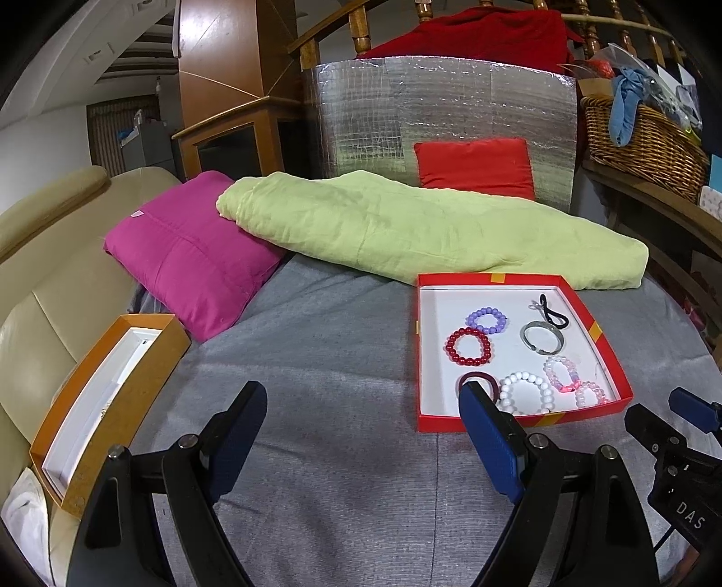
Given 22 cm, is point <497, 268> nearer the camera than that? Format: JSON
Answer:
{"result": false}
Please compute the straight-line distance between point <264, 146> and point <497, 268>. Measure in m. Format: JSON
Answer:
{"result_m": 0.780}
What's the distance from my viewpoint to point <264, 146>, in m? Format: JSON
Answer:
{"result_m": 0.748}
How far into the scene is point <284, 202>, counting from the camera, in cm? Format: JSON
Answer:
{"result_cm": 44.4}
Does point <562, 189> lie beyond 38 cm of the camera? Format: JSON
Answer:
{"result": true}
